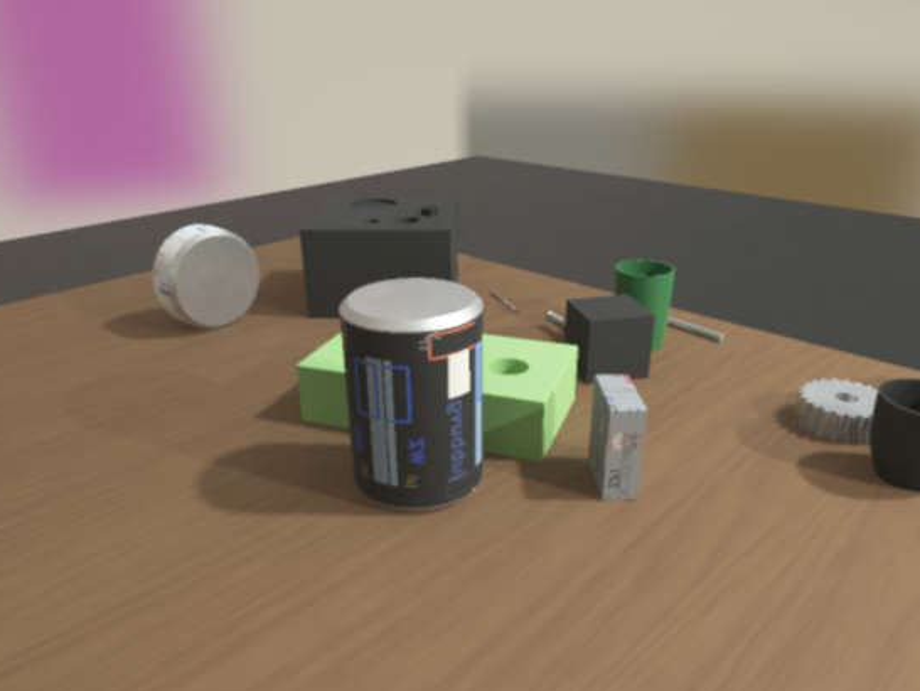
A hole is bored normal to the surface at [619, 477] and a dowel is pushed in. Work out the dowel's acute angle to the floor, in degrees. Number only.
0
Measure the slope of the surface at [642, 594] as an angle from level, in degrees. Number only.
0
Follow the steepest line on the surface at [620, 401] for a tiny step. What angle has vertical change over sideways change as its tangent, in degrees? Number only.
1
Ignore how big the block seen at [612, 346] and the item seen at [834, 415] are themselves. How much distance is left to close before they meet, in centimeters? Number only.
10.3
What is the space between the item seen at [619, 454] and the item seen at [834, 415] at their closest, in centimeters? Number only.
12.9
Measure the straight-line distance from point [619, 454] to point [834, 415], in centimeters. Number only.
16.2
